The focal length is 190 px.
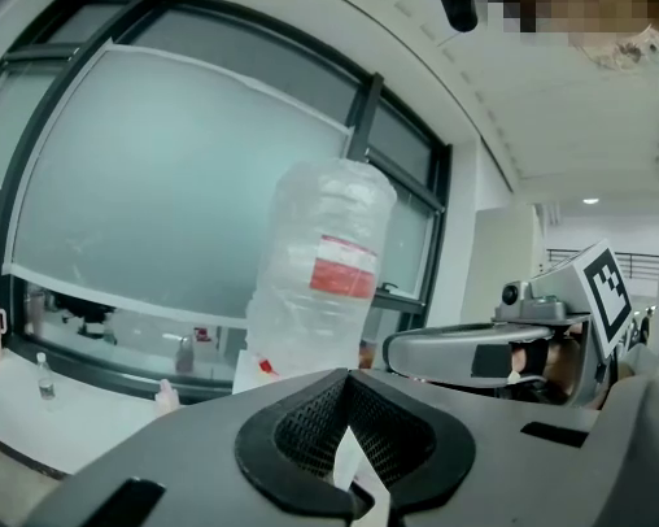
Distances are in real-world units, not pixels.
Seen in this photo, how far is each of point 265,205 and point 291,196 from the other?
0.59m

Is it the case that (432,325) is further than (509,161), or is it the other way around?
(509,161)

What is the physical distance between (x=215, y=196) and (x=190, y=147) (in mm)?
263

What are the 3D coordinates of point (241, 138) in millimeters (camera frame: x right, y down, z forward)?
(-418, -592, 809)

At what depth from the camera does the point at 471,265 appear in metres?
1.16

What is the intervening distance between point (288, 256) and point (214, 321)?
70.4cm

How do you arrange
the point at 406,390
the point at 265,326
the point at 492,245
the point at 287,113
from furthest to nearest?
the point at 492,245 → the point at 287,113 → the point at 265,326 → the point at 406,390

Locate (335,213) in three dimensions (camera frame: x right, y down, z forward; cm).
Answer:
(1.0, -9.0, 34.7)

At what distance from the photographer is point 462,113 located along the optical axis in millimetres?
1115

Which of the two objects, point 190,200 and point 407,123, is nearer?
point 190,200

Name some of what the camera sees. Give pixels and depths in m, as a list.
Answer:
- bottle (326, 268): 0.343 m

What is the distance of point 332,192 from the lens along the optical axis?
34.5cm

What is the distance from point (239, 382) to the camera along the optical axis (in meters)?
0.35

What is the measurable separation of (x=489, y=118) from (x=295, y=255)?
212.5 centimetres

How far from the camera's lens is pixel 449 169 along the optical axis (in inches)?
56.56

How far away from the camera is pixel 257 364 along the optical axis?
0.37 m

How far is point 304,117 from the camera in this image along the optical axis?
3.071 feet

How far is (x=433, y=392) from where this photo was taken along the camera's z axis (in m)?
0.07
